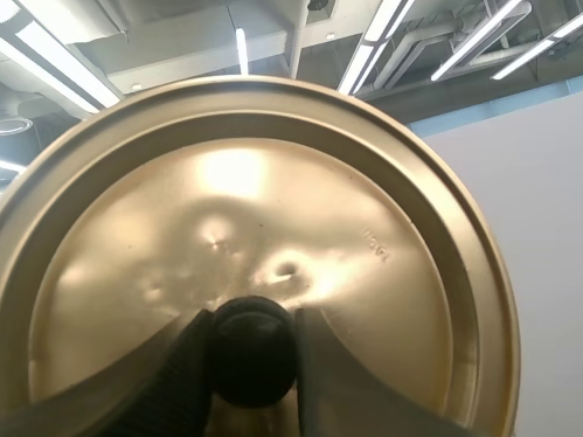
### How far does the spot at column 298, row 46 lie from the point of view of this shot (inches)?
~136.8 inches

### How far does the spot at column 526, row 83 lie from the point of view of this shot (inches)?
~186.9 inches

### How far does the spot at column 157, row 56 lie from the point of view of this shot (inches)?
~125.2 inches

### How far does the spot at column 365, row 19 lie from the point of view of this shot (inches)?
~136.3 inches

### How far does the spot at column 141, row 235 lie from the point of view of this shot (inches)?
~5.7 inches

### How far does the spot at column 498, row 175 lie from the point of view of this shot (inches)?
~19.0 inches

